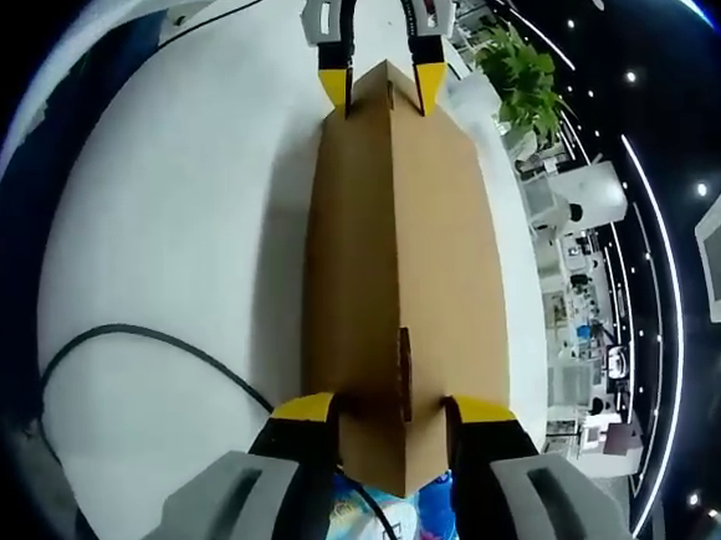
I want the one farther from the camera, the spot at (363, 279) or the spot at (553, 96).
the spot at (553, 96)

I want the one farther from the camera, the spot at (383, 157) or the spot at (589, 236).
the spot at (589, 236)

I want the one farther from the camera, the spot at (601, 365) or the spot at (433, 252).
the spot at (601, 365)

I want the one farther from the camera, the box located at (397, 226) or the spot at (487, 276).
the spot at (487, 276)

